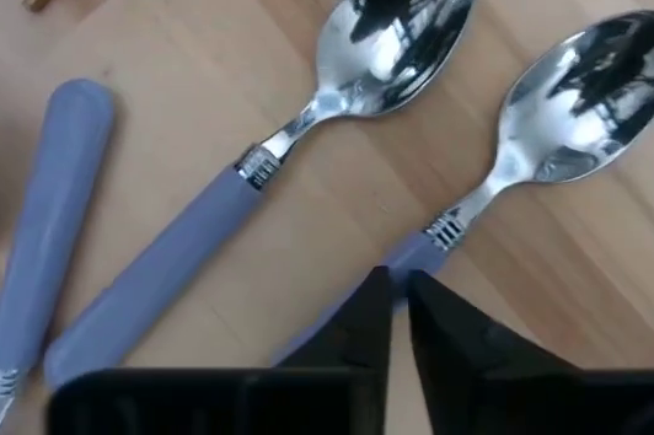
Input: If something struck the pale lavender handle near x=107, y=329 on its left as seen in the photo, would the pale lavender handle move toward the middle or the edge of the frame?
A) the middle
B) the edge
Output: A
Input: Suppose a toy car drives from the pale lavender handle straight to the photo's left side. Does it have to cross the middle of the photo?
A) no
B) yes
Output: A
